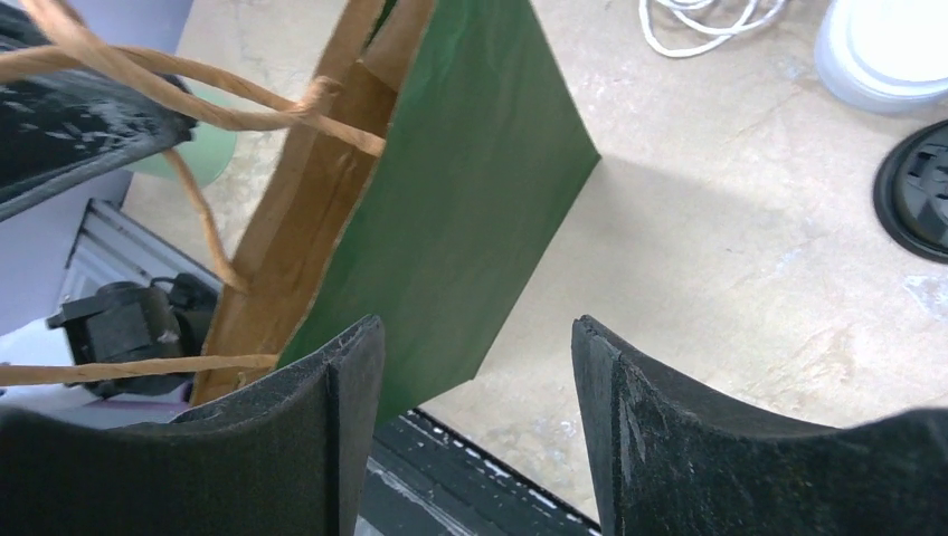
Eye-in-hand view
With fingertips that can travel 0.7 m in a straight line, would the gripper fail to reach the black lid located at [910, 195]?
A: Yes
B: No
B

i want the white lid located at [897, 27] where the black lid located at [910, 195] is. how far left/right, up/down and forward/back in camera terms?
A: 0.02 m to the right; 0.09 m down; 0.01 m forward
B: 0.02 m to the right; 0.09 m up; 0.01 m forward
A

